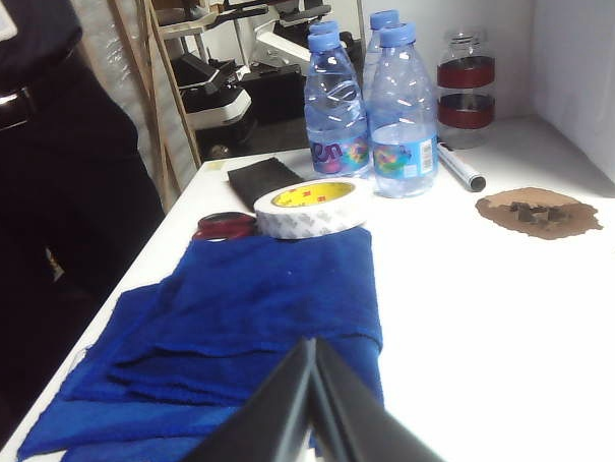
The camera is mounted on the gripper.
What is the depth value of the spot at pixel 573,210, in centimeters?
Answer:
41 centimeters
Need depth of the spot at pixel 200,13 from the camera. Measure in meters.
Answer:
3.50 meters
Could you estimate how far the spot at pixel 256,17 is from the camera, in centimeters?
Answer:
394 centimeters
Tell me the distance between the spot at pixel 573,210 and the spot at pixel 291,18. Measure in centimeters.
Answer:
424 centimeters
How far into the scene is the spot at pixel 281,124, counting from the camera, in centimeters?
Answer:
335 centimeters
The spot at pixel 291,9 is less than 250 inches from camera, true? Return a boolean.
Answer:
true
